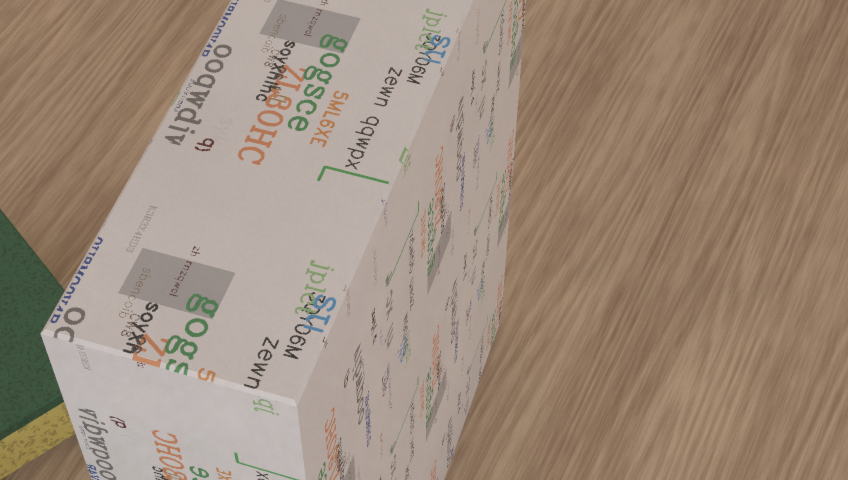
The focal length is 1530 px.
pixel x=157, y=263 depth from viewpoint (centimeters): 29
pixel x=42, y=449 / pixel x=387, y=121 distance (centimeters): 23
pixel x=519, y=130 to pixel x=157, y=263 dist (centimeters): 30
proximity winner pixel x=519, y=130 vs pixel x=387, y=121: pixel x=387, y=121
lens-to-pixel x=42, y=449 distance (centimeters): 49
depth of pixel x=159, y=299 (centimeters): 29
